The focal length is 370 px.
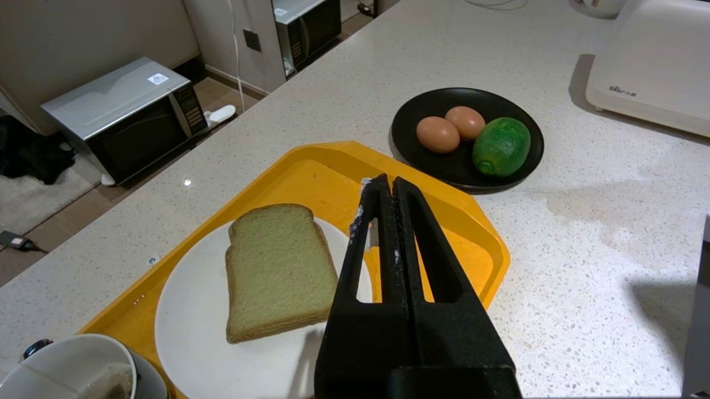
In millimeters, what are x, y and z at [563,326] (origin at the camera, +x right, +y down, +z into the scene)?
(200, 122, 347)

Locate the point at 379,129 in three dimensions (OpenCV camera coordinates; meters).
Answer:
(0.036, -0.100, 0.527)

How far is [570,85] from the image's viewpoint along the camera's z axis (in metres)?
0.588

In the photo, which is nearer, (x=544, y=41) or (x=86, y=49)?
(x=544, y=41)

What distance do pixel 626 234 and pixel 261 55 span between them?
1651 millimetres

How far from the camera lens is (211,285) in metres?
0.357

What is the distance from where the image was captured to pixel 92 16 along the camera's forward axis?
143.0cm

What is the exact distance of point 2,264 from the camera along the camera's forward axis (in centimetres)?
132.2

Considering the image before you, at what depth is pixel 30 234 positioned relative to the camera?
1390 mm

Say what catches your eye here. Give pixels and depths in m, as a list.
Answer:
- pale green bread slice (278, 271): 0.355 m

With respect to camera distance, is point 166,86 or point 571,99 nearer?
point 571,99

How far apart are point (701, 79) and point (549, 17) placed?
0.362 m

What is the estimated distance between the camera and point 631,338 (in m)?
0.339

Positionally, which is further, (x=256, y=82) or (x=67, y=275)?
(x=256, y=82)

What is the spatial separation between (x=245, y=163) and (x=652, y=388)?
1.591 ft

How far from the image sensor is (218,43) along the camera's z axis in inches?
72.20

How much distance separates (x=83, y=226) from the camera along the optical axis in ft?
4.618

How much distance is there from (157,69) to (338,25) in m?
1.115
